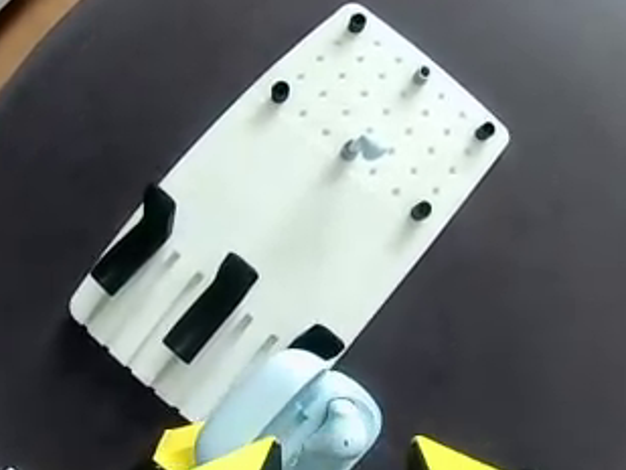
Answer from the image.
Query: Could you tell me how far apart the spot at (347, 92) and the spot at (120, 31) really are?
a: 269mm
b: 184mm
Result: b
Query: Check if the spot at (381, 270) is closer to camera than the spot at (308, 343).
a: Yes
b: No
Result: b
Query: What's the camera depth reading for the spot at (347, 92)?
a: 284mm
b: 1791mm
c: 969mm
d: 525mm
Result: a
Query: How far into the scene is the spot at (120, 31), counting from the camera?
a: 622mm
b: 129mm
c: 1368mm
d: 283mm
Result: d
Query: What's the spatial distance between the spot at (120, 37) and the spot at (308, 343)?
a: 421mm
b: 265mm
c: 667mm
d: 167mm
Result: b
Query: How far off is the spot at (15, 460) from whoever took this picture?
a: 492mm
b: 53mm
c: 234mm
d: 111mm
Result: c
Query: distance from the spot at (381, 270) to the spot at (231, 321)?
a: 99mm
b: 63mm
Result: a
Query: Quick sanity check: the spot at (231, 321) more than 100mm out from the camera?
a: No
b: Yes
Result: b
